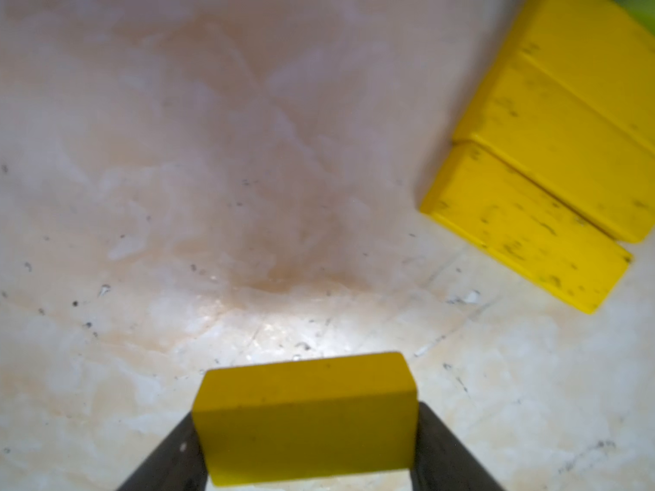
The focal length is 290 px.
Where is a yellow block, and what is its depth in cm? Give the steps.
Location: (310, 418)
Edges: (197, 429), (417, 409)
Apparent size = sqrt((417 - 197)^2 + (429 - 409)^2) = 221 px
Actual size: about 6.0 cm
Distance = focal length * actual size / apparent size = 290 * 6.0 / 221 = 7.9 cm
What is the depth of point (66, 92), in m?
0.110
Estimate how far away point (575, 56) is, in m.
0.104
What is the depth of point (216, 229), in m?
0.124
